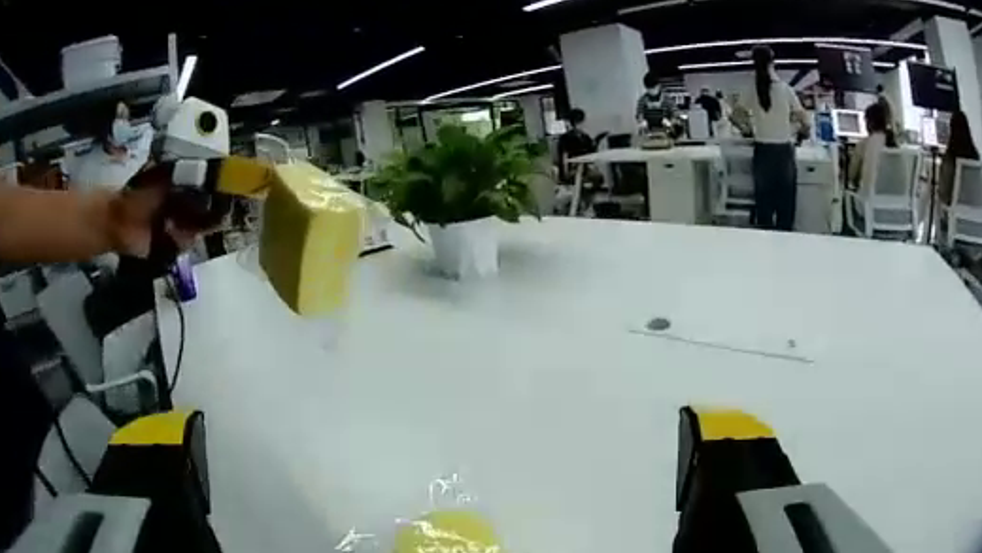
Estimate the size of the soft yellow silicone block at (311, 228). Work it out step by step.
Real size ≈ 9.4 cm
Opposite edges: (295, 311), (322, 172)
Size in pixels = √((322 − 295)² + (311 − 172)²) = 142 px
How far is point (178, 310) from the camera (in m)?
0.911
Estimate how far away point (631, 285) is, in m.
0.672
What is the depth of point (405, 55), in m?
5.084
